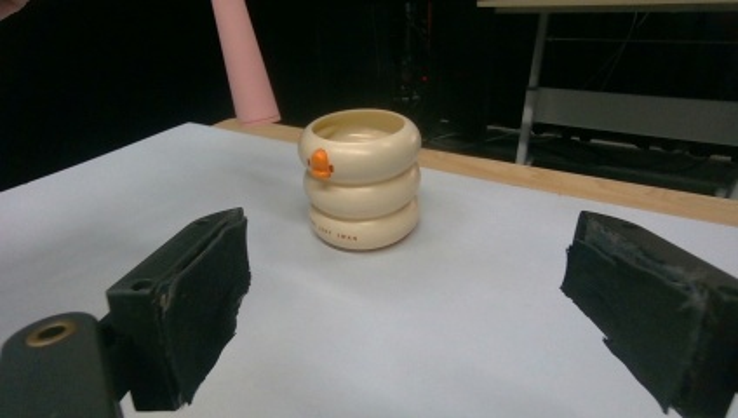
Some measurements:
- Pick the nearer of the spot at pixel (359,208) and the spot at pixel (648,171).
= spot at pixel (359,208)
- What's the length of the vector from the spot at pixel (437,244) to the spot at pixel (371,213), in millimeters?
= 69
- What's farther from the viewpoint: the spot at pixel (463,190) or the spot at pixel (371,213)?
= spot at pixel (463,190)
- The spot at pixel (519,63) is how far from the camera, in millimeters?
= 1622
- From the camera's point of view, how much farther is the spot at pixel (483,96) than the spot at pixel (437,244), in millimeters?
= 1328
